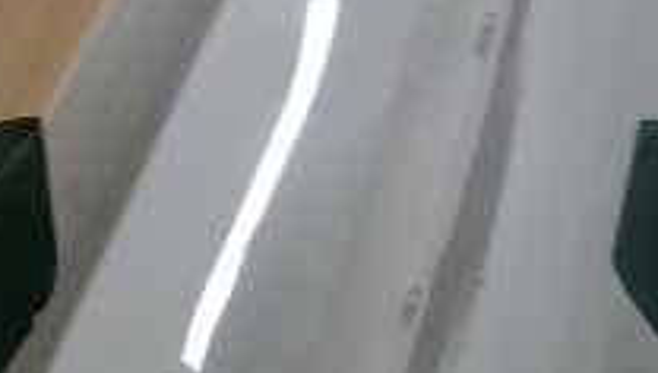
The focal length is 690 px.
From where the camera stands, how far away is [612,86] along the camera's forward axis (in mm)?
283

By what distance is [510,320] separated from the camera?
254mm

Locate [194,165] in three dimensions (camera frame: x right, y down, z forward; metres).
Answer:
(-0.054, -0.008, 0.271)

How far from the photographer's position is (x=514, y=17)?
11.52 inches

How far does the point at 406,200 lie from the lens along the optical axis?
0.891ft

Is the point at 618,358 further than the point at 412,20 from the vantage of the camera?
No

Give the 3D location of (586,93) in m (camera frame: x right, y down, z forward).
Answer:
(0.104, -0.038, 0.283)

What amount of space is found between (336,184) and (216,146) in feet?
0.17

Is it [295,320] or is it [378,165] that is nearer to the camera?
[295,320]

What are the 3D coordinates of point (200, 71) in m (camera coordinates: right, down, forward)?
(-0.054, -0.049, 0.285)

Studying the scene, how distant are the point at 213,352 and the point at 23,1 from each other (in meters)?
0.21

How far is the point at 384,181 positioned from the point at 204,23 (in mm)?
103

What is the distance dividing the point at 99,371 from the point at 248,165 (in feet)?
0.31

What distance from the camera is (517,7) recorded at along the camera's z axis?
294 millimetres

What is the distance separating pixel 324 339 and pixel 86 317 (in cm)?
8.8

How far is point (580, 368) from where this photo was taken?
248mm

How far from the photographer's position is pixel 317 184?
27.1 centimetres

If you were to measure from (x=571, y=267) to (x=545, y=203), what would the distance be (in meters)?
0.03

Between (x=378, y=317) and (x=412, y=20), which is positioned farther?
(x=412, y=20)

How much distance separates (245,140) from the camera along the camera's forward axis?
0.905 feet

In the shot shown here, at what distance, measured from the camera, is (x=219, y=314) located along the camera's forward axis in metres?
0.25
